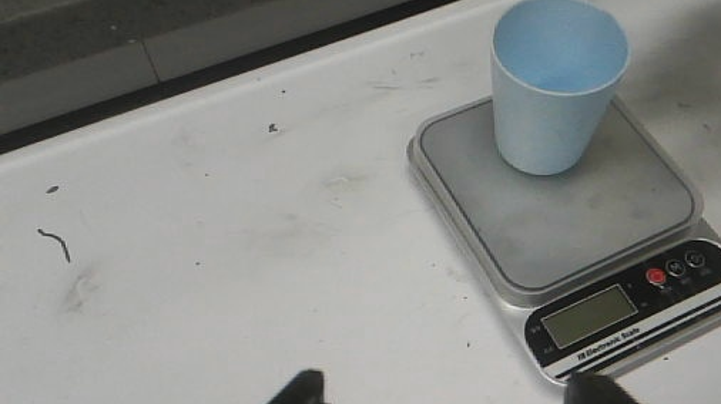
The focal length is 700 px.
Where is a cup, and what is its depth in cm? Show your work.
Location: (559, 50)
Edges: (492, 86), (616, 86)
Span in the image = 616 - 492 = 124 px
Real span ≈ 6.7 cm
Distance from the camera = focal length × real span / span in the image = 700 × 6.7 / 124 = 37.8 cm
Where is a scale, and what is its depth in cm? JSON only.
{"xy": [603, 263], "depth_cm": 40.7}
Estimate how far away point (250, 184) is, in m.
0.47
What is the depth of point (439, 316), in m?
0.42
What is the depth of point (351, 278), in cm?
43.5
